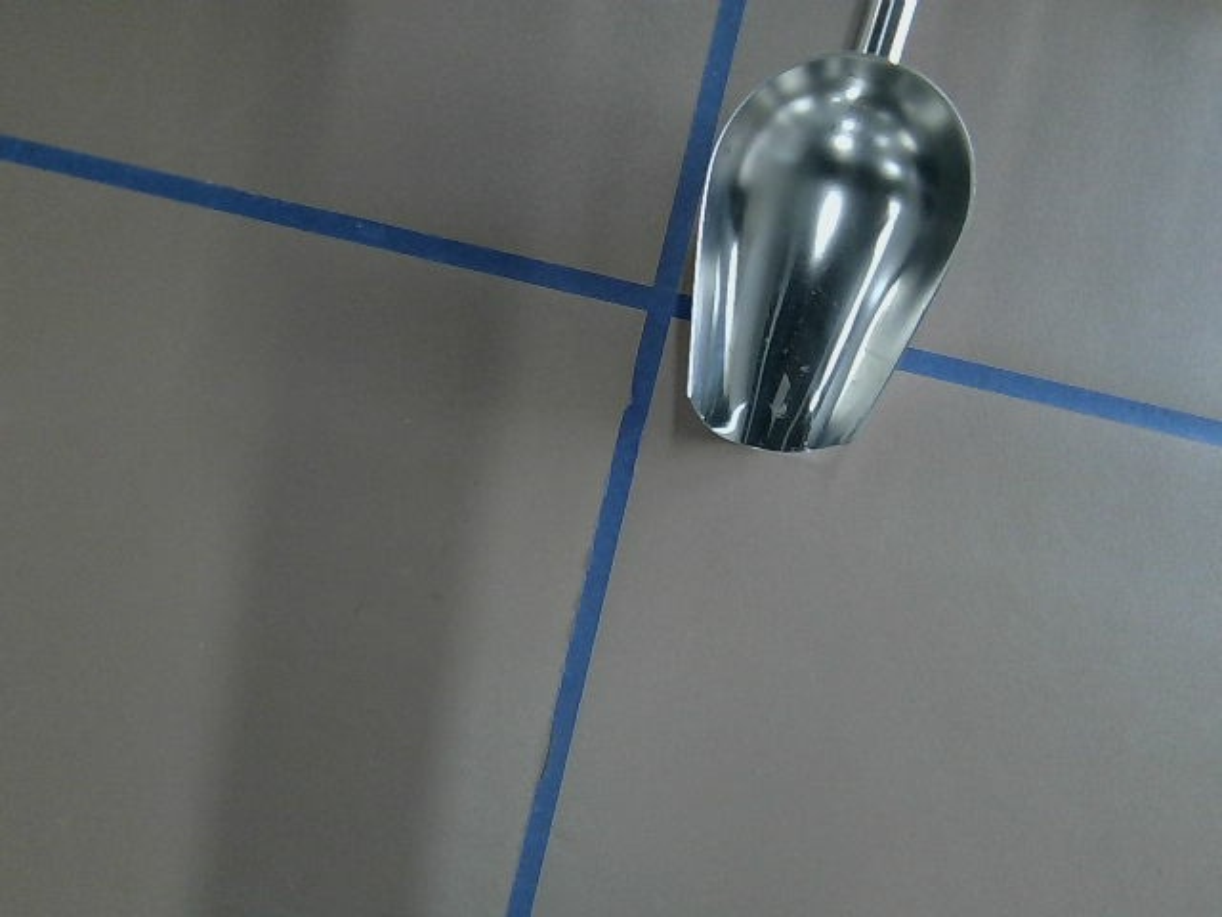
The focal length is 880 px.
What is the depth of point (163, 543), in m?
0.357
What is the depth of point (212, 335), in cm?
35.4
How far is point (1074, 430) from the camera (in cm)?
36.4
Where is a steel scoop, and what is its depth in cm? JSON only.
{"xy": [837, 190], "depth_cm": 32.5}
